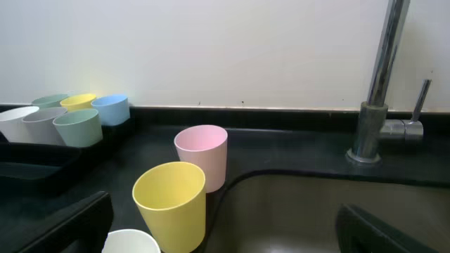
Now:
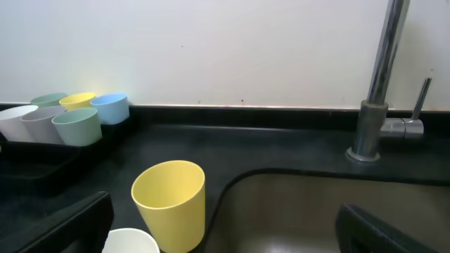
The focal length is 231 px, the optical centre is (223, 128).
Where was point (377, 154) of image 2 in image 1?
[377, 155]
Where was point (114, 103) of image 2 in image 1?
[115, 104]
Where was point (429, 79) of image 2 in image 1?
[429, 81]
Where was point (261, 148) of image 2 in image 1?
[262, 149]
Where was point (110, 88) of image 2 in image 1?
[111, 90]
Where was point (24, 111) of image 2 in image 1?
[25, 112]
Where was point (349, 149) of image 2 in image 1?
[349, 150]
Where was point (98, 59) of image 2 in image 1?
[99, 60]
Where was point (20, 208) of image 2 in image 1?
[21, 209]
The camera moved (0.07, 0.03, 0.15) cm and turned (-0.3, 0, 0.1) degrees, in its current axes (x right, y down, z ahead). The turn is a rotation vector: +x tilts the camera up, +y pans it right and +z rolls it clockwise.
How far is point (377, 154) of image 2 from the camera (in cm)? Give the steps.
Same point in image 1: (377, 155)
Lens distortion: small
With the camera's turn undone = (377, 155) rotated by (0.3, 0, -0.1) degrees = (377, 154)
Shift in x = 377 - 377 = 0 px, too small to triangulate
Estimated depth ~ 37.7 cm
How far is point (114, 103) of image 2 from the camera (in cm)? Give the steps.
Same point in image 1: (115, 104)
Lens distortion: small
With the camera's turn undone = (115, 104) rotated by (0.3, 0, -0.1) degrees = (115, 103)
Shift in x = 115 - 114 = 1 px, too small to triangulate
Estimated depth ~ 48.1 cm
